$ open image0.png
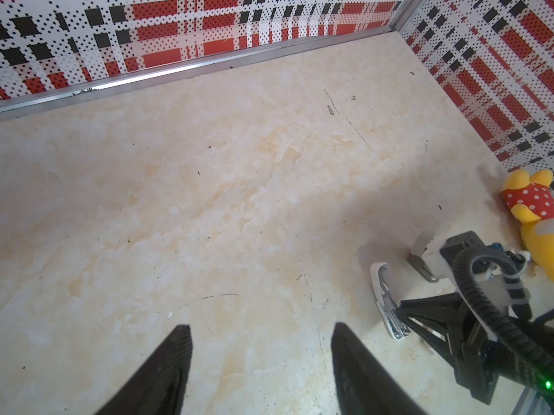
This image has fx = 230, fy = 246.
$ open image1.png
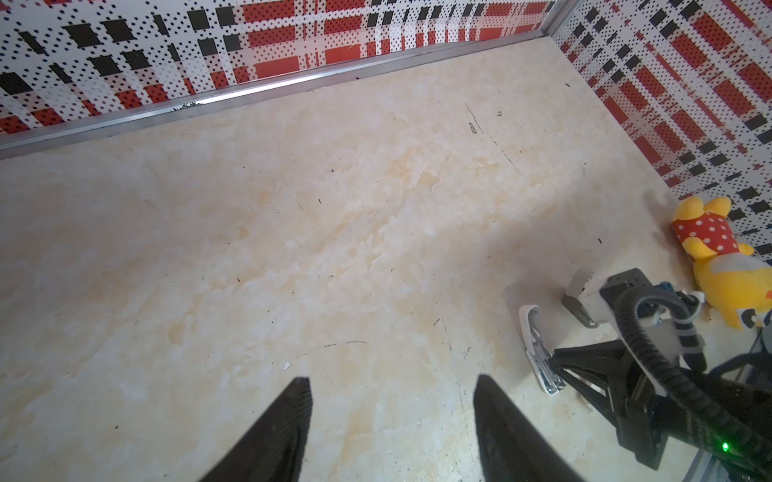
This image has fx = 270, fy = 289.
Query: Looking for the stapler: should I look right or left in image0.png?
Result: Right
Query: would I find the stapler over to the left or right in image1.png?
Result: Right
